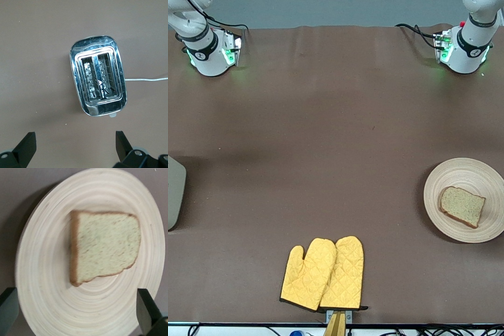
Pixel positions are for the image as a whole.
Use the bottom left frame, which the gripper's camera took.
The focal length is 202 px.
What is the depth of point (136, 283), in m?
0.407
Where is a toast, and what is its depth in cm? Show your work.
Location: (104, 246)
Opposite edges: (105, 212), (105, 276)
Apparent size = 276 - 212 = 64 px
True size ~ 11.0 cm
Distance = focal length * true size / apparent size = 202 * 11.0 / 64 = 34.7 cm
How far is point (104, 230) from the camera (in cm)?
33.5
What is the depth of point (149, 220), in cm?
40.5
